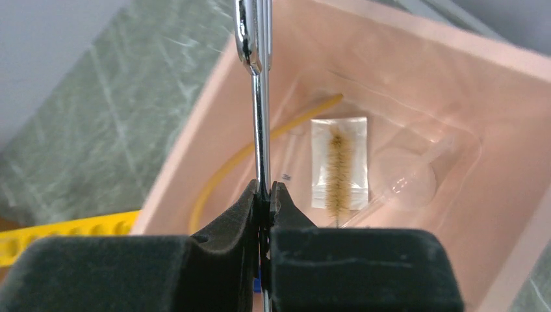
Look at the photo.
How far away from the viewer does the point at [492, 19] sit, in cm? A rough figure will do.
30 centimeters
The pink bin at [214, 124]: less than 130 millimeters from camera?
no
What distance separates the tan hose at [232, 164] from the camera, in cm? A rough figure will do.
26 centimeters
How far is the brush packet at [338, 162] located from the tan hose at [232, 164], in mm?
117 millimeters
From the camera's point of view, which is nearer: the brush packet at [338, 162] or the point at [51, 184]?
the brush packet at [338, 162]
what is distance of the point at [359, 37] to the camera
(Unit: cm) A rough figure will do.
20 centimeters
